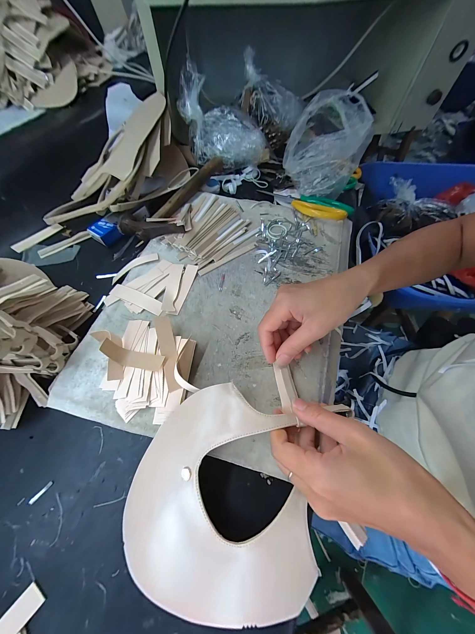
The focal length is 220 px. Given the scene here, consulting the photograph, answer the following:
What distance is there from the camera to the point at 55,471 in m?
0.232

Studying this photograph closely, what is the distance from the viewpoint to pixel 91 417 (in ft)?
0.766

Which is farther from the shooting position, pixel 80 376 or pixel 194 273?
pixel 194 273

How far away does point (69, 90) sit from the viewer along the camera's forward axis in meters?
0.514

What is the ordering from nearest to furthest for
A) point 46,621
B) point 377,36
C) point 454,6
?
point 46,621, point 454,6, point 377,36

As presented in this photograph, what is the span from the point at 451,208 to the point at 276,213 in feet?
1.742

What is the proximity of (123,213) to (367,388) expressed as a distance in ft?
1.650

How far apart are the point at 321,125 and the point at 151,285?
41.1cm

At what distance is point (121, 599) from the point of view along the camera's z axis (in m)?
0.185

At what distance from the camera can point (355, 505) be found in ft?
0.473

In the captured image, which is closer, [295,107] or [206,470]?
[206,470]

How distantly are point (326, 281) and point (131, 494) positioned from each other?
0.938 feet

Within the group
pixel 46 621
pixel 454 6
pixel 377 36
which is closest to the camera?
pixel 46 621

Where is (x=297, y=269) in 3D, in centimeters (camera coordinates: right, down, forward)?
(8.9, -7.1, 32.6)

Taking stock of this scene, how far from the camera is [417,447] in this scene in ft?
0.824

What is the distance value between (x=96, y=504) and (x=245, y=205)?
459 millimetres

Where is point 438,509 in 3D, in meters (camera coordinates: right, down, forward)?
(0.125, 0.120, 0.136)

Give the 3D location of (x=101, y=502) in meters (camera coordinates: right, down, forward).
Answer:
(-0.137, 0.186, 0.220)

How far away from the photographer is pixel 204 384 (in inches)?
9.71

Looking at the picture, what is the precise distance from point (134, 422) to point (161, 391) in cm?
4.1

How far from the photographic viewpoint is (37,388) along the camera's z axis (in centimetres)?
25.0

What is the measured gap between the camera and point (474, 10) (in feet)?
1.315

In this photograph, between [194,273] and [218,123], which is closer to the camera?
[194,273]
